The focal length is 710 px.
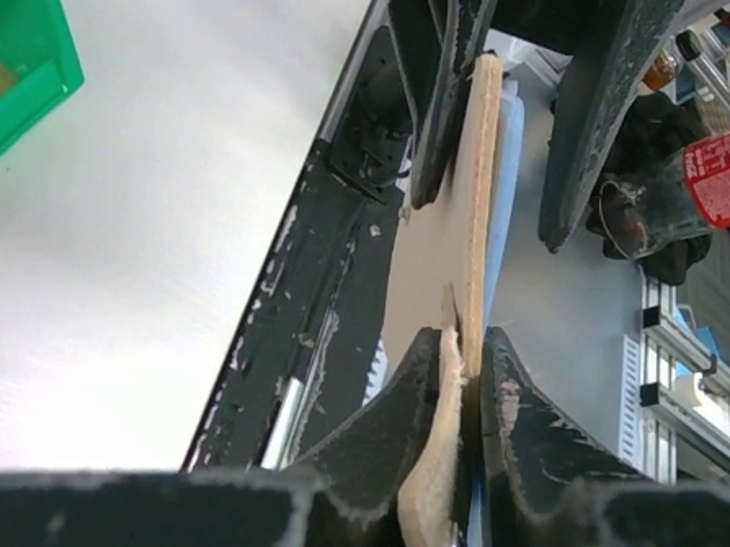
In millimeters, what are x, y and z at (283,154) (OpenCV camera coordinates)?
(-65, -99, 599)

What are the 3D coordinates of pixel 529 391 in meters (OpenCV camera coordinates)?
(0.025, 0.018, 0.105)

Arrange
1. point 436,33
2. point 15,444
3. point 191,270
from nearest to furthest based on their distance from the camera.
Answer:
point 436,33 → point 15,444 → point 191,270

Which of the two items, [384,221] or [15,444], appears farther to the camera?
[384,221]

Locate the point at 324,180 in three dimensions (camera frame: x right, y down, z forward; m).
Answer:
(-0.032, -0.080, 0.613)

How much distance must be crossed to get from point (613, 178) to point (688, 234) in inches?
4.58

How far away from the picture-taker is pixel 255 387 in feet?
1.696

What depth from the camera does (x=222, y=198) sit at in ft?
1.800

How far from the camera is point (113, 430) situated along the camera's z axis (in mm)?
452

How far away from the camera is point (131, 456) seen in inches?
17.85

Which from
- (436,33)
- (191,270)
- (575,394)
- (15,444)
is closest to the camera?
(436,33)

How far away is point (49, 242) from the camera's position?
18.20 inches

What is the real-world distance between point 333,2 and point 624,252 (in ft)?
1.503

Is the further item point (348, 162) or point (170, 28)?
point (348, 162)

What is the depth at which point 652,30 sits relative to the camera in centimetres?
15.2

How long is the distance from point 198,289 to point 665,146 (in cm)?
64.9

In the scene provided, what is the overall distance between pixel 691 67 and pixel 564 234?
135.9 cm

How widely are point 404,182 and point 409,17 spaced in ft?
1.577

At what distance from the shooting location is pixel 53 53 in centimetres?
44.8

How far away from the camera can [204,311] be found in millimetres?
513

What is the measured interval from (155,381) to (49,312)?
7.5cm

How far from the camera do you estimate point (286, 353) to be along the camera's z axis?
54.0 cm

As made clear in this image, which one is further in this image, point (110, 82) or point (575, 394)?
point (575, 394)
